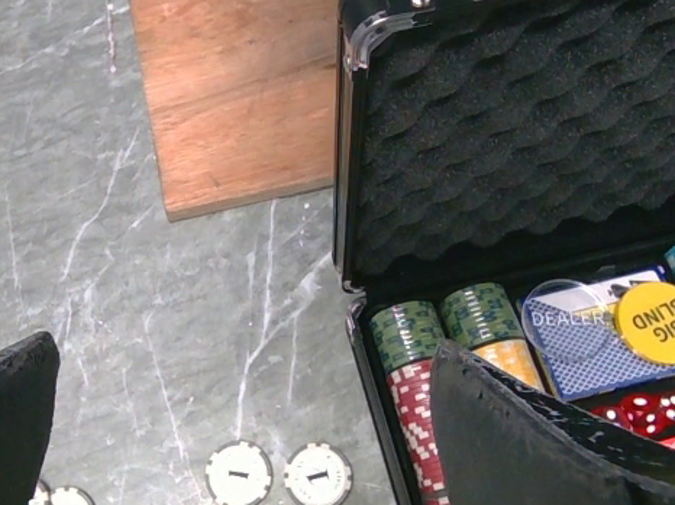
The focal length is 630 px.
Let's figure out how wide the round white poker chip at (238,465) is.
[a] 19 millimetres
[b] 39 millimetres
b
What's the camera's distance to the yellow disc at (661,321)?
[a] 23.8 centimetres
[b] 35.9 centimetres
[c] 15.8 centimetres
b
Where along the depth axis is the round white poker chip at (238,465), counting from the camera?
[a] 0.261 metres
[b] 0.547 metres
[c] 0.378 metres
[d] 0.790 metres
c
